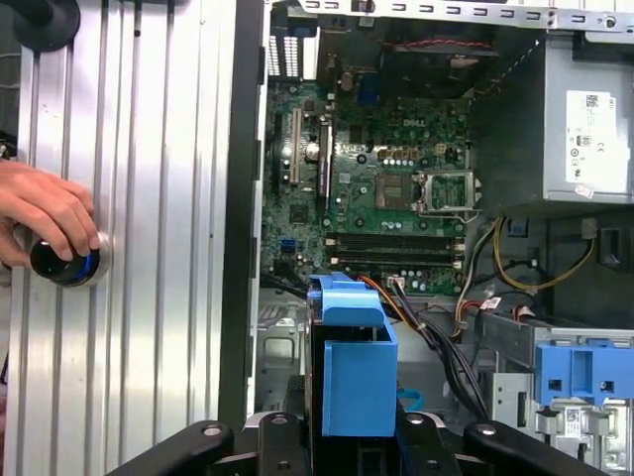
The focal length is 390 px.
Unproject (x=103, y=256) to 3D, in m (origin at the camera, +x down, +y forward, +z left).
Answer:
(0.016, 0.458, 0.247)

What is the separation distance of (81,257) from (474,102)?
0.484 meters

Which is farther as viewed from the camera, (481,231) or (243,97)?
(481,231)

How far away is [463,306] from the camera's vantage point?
0.441 meters

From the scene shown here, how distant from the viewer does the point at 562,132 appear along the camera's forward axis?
0.326 m

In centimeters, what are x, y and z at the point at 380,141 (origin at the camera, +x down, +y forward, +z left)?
(-11.9, 46.4, -7.8)

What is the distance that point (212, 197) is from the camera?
1.570 ft

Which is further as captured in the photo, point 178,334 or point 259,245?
point 178,334

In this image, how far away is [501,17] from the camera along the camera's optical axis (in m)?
0.313

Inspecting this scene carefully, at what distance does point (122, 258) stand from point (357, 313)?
0.433 meters

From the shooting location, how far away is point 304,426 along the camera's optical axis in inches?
4.44

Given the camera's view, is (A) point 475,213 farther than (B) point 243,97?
Yes

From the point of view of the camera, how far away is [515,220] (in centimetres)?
47.4

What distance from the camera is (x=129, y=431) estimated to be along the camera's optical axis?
46.6 cm

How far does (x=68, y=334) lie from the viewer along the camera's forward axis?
18.28 inches

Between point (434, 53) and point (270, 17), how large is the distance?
141 mm

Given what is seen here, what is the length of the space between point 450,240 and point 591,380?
195 millimetres
